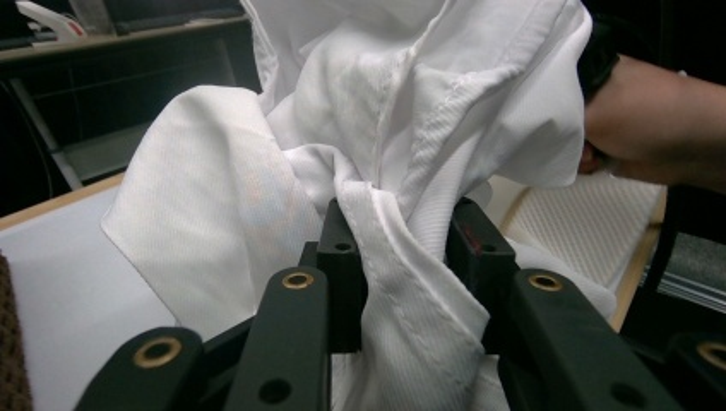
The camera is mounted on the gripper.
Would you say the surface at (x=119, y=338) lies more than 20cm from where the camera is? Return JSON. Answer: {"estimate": true}
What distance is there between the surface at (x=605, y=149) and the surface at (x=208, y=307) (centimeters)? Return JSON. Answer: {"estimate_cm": 23.9}
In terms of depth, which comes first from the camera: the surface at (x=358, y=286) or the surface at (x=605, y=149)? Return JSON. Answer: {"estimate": "surface at (x=358, y=286)"}
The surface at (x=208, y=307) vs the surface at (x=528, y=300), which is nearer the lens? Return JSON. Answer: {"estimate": "surface at (x=528, y=300)"}
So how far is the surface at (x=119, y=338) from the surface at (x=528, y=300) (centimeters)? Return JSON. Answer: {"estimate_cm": 27.9}
